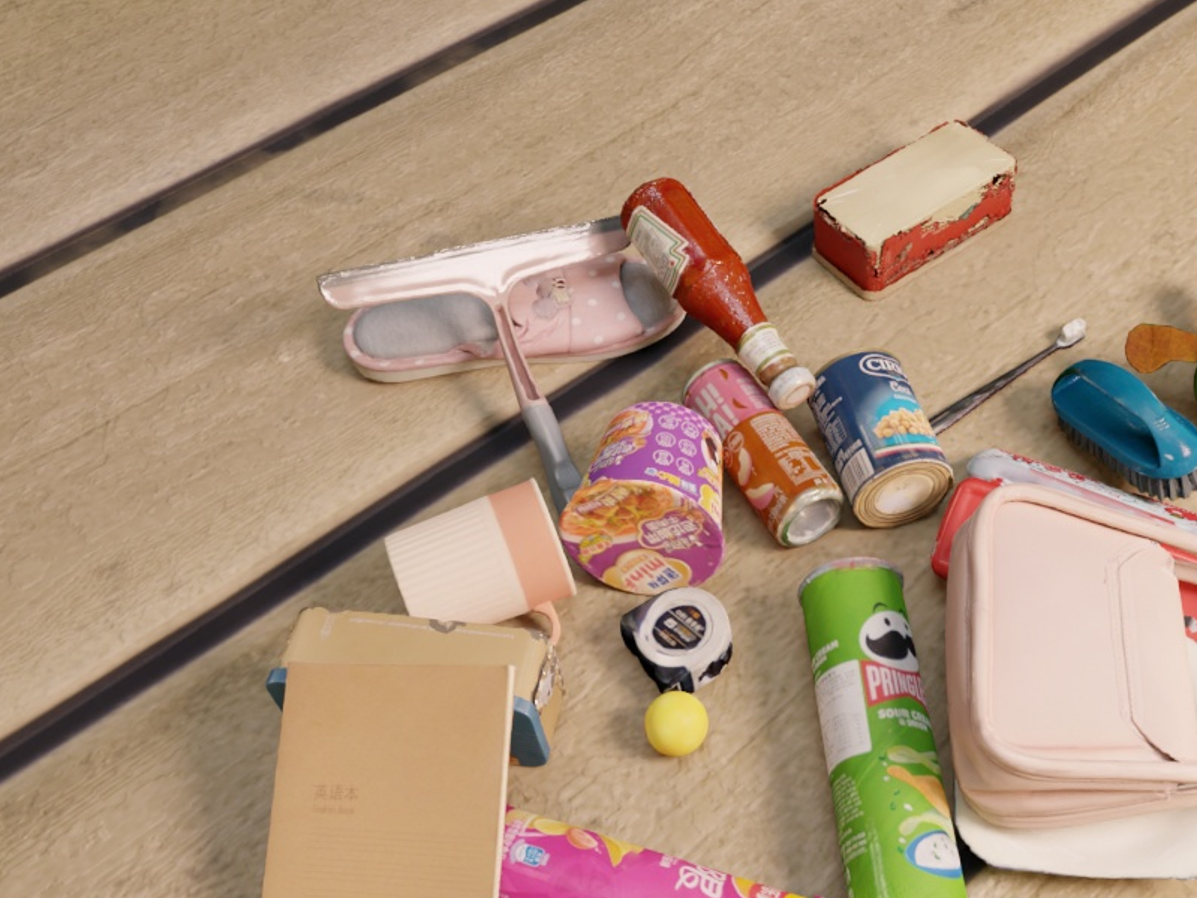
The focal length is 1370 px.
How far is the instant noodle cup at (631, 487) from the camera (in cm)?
94.4
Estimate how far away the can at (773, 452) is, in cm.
99.0
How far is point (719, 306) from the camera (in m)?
0.987
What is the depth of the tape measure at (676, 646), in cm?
90.9
